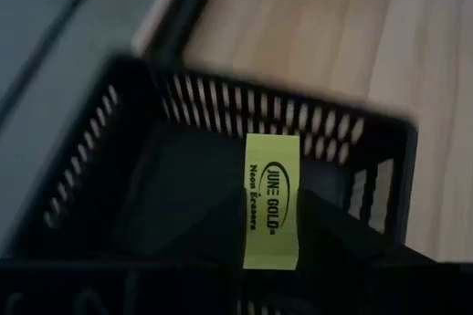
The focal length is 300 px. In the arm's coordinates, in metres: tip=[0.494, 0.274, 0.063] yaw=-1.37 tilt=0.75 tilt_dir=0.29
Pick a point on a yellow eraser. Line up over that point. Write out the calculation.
Yellow eraser: pixel (272, 201)
Going straight down, the gripper lands at: (276, 204)
Error right in the picture ~ -0.001 m
Error up in the picture ~ -0.001 m
Picture right, in the arm's axes = (cos(yaw), sin(yaw)) = (cos(-1.37), sin(-1.37)) = (0.199, -0.980)
Picture up, in the arm's axes = (-sin(yaw), cos(yaw)) = (0.980, 0.199)
Move = error right * picture right + error up * picture up = -0.001 * (0.199, -0.980) + (-0.001) * (0.980, 0.199) = (-0.001, 0.001) m
New position = tip + move = (0.494, 0.274) + (-0.001, 0.001) = (0.493, 0.275) m
Length of the move = sqrt((-0.001)**2 + 0.001**2) = 0.001 m
Lined up already (within 0.02 m)? 0.001 < 0.02, so yes
